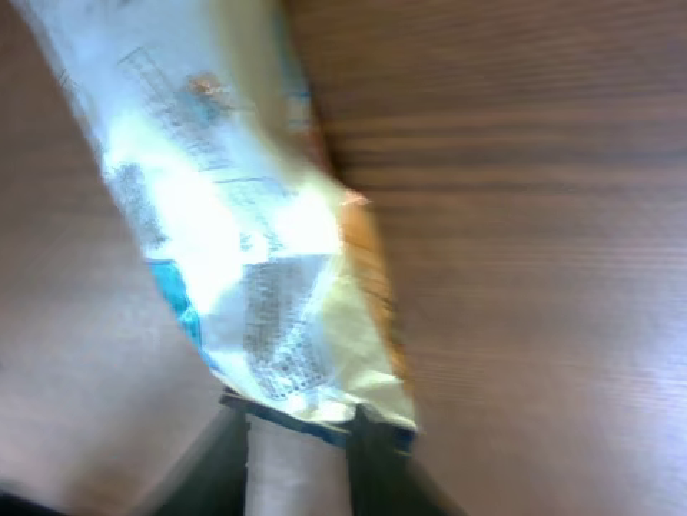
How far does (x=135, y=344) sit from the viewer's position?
276 mm

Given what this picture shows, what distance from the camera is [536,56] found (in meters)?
0.148

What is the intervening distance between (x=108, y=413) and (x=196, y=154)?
0.858 feet

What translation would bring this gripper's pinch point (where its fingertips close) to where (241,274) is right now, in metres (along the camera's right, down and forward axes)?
(-0.028, -0.029, 0.073)

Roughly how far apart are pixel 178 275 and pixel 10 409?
31.7 cm

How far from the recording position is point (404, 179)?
6.98 inches

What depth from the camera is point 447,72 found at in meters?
0.157

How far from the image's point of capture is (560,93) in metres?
0.150

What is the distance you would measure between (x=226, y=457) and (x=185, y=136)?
0.104 meters

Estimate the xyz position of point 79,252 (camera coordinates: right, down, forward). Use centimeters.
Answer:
(-15.4, -0.3, 25.6)

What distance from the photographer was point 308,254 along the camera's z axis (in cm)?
15.2

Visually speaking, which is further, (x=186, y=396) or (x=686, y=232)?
(x=186, y=396)

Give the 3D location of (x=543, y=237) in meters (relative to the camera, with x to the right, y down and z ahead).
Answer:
(0.070, -0.007, 0.171)

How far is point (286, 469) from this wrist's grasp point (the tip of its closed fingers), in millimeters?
208

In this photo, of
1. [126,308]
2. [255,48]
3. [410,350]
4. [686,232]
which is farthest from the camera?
[126,308]

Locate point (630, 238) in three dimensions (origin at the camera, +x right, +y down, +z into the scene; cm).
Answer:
(9.4, -0.6, 16.2)

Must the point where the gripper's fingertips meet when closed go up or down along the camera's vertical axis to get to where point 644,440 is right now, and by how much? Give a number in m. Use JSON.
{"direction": "down", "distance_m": 0.037}

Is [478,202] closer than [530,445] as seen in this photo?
Yes

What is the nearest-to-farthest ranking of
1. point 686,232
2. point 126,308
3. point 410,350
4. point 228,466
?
1. point 228,466
2. point 686,232
3. point 410,350
4. point 126,308

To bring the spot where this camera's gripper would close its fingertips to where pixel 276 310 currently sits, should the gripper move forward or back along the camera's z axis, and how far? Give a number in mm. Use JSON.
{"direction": "forward", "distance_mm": 68}

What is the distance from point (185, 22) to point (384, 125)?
0.078 m

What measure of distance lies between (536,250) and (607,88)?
0.056 meters

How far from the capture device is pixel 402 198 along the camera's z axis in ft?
0.592

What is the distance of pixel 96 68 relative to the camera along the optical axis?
14.1cm

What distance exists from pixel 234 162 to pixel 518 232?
4.06 inches

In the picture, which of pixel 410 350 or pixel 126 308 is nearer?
pixel 410 350

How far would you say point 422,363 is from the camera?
8.31 inches
